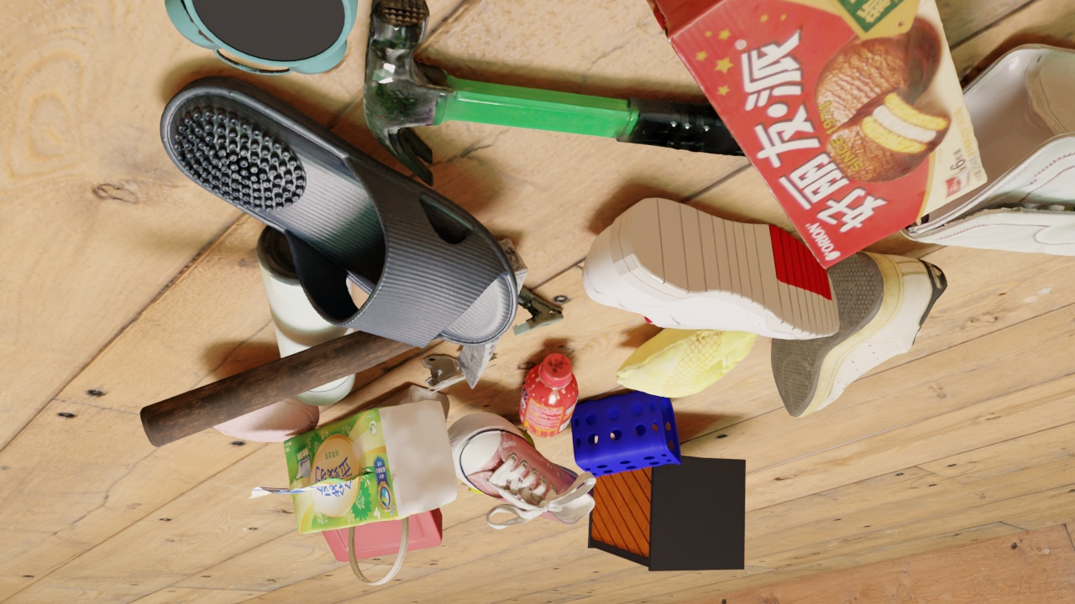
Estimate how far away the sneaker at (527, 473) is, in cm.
89.0
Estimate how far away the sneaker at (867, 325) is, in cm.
75.8
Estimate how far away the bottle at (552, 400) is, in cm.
83.6
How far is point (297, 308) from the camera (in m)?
0.613
